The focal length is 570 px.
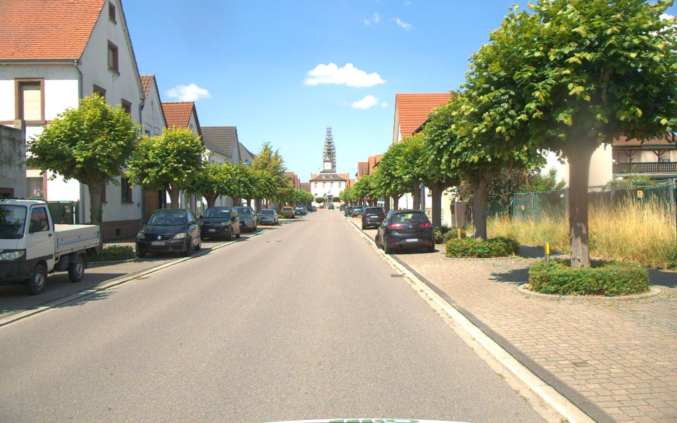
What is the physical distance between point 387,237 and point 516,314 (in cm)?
1153

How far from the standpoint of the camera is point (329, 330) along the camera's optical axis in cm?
722

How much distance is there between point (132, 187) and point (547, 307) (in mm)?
21050

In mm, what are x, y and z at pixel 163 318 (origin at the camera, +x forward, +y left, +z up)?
(8203, 2609, -1521)

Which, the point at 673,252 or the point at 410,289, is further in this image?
the point at 673,252

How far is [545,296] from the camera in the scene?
9.37 meters

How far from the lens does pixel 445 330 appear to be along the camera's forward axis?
7.41m

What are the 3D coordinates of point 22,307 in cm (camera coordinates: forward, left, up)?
(959, 542, -160)

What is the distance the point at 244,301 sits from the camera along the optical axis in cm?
945

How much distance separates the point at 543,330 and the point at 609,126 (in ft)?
13.8

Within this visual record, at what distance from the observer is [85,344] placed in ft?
22.0

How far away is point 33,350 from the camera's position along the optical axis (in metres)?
6.45

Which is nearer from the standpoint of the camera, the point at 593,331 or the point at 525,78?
the point at 593,331

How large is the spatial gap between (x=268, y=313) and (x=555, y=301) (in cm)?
453

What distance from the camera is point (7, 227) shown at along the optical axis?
1138 centimetres

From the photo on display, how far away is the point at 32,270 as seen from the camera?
34.5 feet

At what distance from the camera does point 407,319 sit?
319 inches

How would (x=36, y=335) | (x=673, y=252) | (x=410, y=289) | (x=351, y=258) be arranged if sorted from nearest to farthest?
(x=36, y=335) < (x=410, y=289) < (x=673, y=252) < (x=351, y=258)

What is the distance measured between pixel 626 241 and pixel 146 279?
39.1 feet

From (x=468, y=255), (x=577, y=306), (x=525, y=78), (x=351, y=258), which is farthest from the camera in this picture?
(x=351, y=258)

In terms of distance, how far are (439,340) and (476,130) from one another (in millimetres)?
4115

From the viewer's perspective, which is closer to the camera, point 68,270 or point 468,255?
point 68,270

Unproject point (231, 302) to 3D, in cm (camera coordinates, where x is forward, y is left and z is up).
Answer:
(944, 186, -149)
